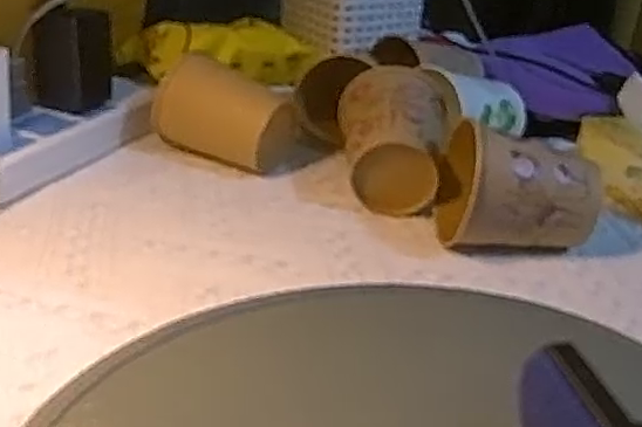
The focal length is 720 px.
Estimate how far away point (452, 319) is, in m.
0.340
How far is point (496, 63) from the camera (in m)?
0.623
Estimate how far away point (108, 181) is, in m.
0.454
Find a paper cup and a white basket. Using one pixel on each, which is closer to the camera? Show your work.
Paper cup: at (521, 191), depth ~ 38.6 cm
White basket: at (340, 12), depth ~ 56.2 cm
Compare the depths: 38.6 < 56.2
Closer to the camera: paper cup
